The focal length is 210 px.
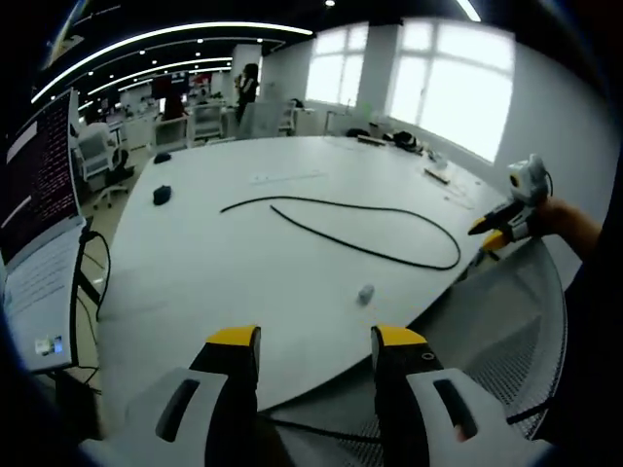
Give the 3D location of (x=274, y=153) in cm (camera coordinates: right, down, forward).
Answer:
(-18.6, -37.8, 89.1)

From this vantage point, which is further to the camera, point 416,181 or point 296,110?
point 296,110

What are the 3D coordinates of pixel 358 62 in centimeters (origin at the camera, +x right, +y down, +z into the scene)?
(66.9, -265.6, 230.8)

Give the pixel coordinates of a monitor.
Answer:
(44, 186)

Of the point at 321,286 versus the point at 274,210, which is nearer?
the point at 321,286

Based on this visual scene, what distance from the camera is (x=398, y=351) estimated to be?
7.6 centimetres

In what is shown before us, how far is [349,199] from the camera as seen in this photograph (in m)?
0.618

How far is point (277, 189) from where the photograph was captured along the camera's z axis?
24.16 inches

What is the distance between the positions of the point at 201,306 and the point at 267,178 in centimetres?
49.2

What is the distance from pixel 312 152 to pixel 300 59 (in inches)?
156.73

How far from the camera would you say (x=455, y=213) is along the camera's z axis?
0.685m

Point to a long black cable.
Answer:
[336, 239]

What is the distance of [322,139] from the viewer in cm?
123.6

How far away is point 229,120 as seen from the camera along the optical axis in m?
2.451

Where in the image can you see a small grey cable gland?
(367, 293)

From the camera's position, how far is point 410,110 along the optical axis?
2.062 metres

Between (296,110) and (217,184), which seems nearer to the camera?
(217,184)

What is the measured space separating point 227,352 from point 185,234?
422 millimetres

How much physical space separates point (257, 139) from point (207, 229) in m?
0.845

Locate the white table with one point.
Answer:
[215,273]

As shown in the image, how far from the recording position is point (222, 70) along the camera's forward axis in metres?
4.512
